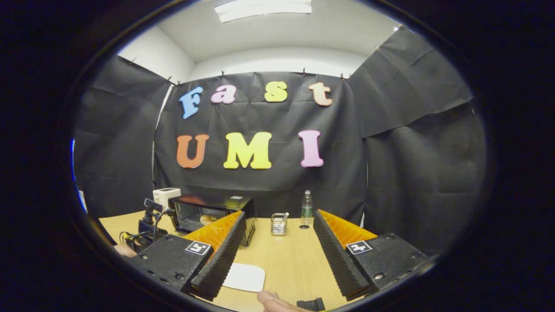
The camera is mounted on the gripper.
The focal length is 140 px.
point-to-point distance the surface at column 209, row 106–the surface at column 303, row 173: 1.05m
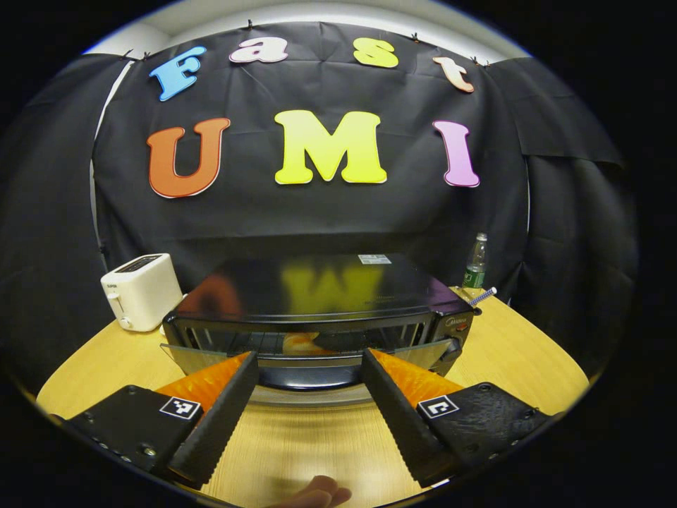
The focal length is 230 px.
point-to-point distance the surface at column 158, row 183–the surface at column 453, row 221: 0.95m
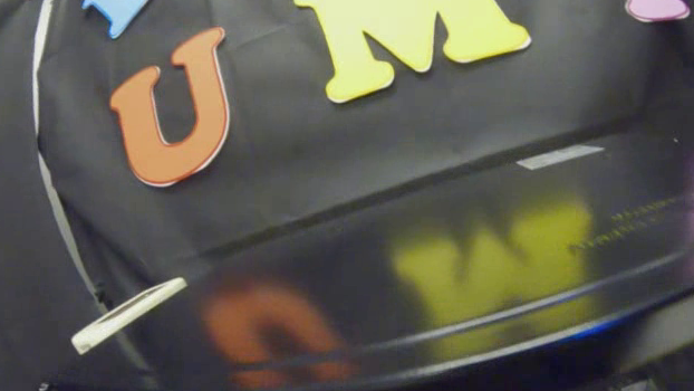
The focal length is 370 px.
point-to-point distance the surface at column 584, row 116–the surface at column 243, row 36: 0.63m
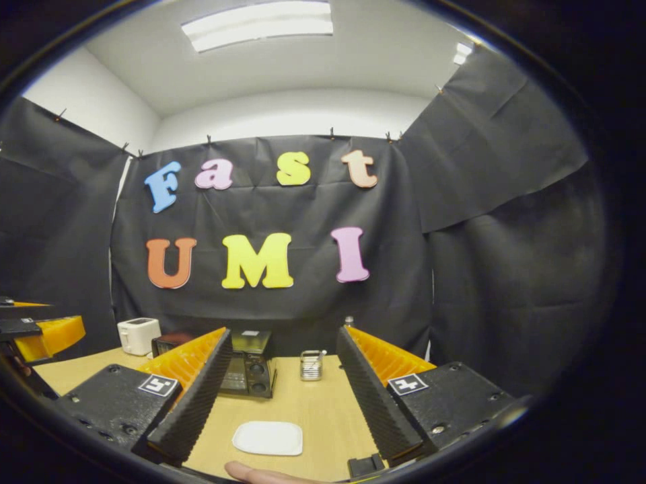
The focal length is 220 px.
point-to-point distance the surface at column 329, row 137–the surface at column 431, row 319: 1.42m
